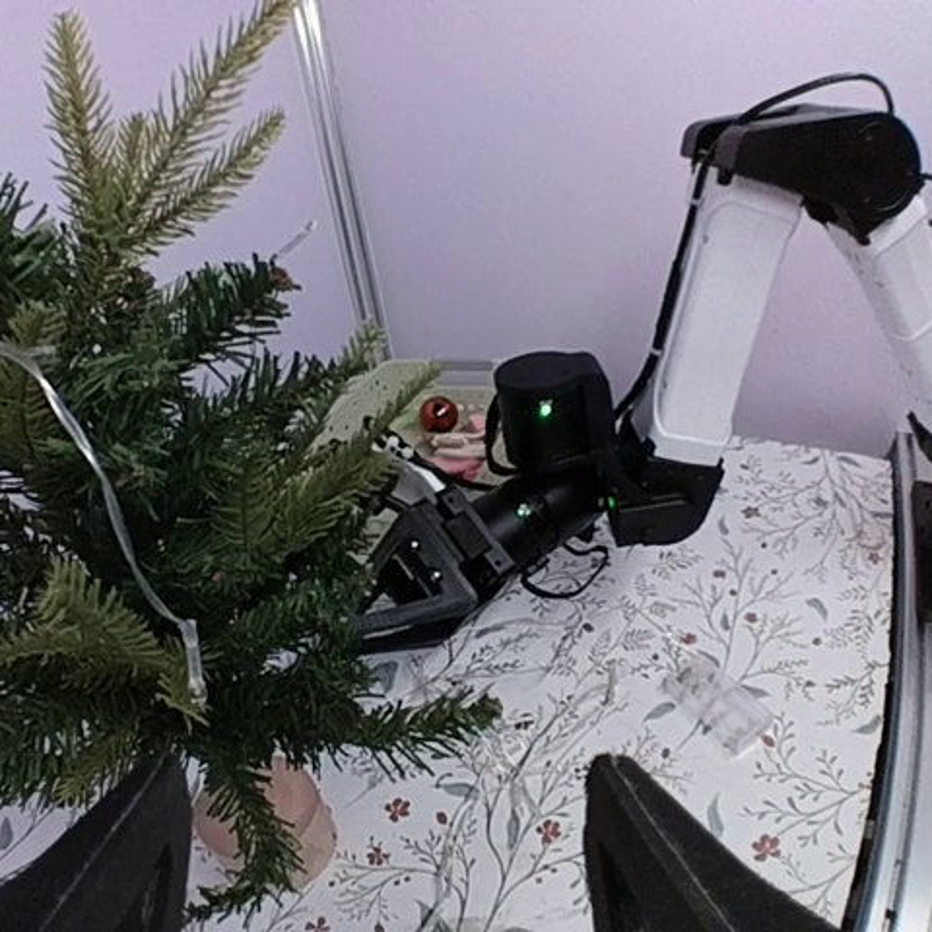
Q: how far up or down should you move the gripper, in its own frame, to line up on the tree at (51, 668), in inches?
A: 3.0 in down
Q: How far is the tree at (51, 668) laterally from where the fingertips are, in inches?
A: 4.9 in left
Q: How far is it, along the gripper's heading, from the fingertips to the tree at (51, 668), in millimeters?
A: roughly 98 mm
